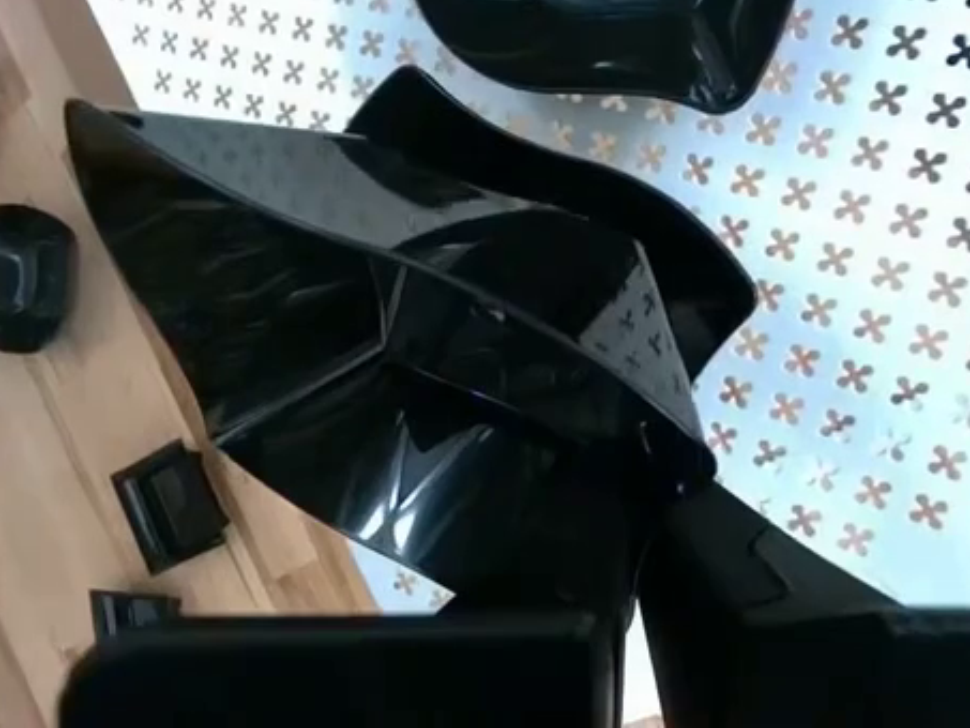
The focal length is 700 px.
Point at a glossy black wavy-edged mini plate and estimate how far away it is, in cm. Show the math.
Location: (613, 24)
Endpoints: (437, 35), (780, 35)
Span in pixels = 780 - 437 = 343 px
Real span ≈ 6.8 cm
Depth = focal length · real span / span in pixels = 700 · 6.8 / 343 = 13.9 cm
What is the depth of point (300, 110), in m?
0.185
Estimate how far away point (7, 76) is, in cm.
41.3
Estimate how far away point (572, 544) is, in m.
0.069
